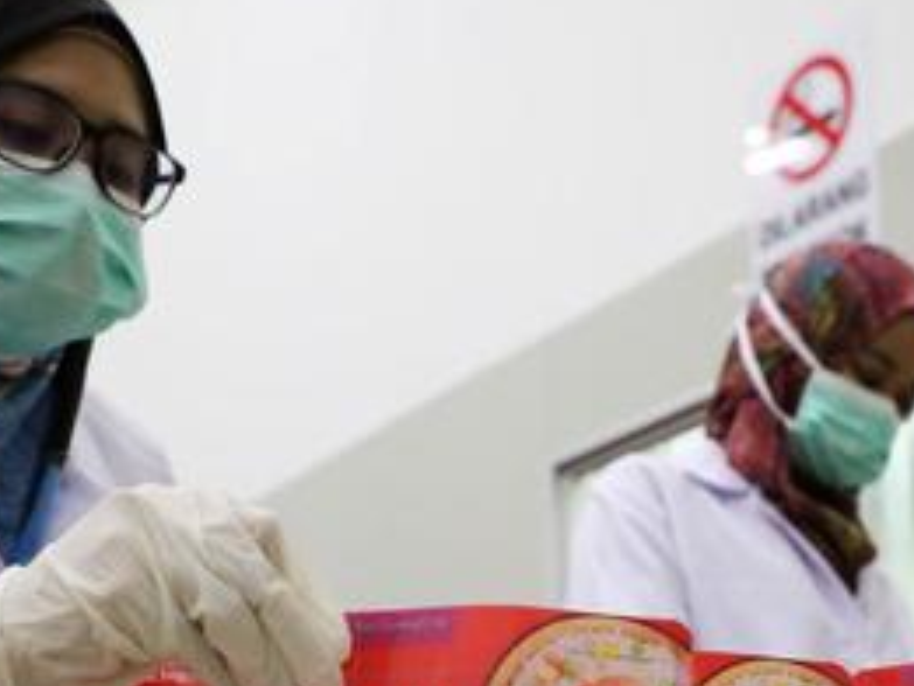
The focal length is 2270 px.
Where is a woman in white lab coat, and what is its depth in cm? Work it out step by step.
Pixel: (779, 474)
Opposite edges: (691, 631), (894, 257)
Size in pixels = √((894 − 691)² + (631 − 257)²) = 426 px
Real size ≈ 35.8 cm
Distance = focal length × real size ÷ size in pixels = 2270 × 35.8 ÷ 426 = 190.8 cm
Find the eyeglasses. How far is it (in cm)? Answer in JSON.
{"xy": [68, 134], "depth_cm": 131.3}
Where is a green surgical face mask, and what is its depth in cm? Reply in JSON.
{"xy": [15, 246], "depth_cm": 128.9}
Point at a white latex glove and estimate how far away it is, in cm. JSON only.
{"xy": [145, 617], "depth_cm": 94.0}
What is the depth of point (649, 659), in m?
0.92
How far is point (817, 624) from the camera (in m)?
1.85
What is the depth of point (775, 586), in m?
1.86
